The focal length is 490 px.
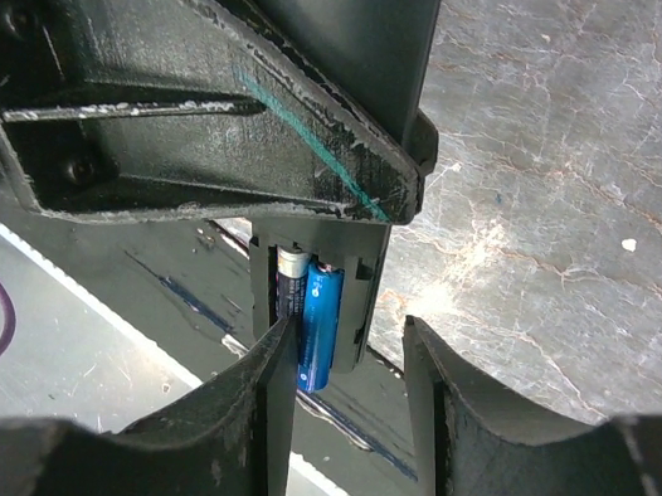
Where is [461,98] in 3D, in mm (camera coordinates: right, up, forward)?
(66, 76, 249)

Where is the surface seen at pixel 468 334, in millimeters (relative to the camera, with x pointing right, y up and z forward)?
(84, -52, 293)

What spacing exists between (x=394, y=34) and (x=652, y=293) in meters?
0.236

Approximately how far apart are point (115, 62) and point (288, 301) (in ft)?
0.232

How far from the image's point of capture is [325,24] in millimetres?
89

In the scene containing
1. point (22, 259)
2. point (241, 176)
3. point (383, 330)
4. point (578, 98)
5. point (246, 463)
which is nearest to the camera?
point (246, 463)

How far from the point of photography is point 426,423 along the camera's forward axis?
0.106 meters

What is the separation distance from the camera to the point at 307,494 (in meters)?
0.383

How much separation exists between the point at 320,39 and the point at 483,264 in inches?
8.27

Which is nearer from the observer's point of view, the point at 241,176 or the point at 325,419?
the point at 241,176

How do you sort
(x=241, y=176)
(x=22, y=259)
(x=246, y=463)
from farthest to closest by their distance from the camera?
(x=22, y=259) > (x=241, y=176) > (x=246, y=463)

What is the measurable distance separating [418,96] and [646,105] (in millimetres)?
187

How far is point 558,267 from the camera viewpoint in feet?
0.859

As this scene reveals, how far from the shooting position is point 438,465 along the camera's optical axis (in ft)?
0.299

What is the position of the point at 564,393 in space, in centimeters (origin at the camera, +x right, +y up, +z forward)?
(14.1, -8.8, 28.6)

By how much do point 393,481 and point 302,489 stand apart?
7.8 centimetres

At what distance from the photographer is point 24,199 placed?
10.7 centimetres

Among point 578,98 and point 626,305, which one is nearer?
point 578,98

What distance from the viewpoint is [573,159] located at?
241 millimetres

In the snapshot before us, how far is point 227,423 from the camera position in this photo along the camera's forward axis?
0.242 ft

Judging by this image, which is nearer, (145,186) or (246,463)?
(246,463)

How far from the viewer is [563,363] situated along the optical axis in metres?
0.280

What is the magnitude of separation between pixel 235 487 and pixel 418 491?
316 millimetres
